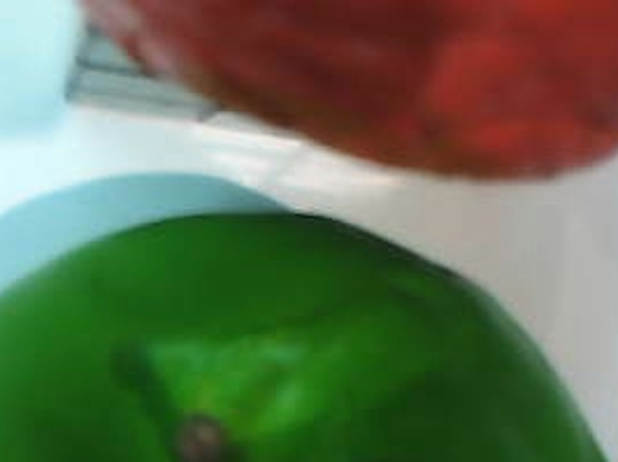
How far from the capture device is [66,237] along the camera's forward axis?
0.496ft

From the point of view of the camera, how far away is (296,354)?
0.320 feet

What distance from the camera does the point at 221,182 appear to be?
0.515ft

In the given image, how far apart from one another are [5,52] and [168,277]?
5.9cm

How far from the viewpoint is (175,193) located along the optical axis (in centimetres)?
15.5

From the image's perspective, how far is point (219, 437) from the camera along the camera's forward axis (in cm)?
9.4

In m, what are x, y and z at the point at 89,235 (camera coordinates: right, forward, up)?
(-0.031, 0.152, -0.001)

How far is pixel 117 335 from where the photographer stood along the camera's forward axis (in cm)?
10.2

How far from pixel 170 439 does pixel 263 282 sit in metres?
0.02

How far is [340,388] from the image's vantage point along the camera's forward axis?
0.315 feet

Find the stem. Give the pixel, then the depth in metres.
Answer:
(198,442), 0.094 metres

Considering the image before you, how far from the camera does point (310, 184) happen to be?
0.16m

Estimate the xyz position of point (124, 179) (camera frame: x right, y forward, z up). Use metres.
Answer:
(-0.027, 0.153, 0.007)
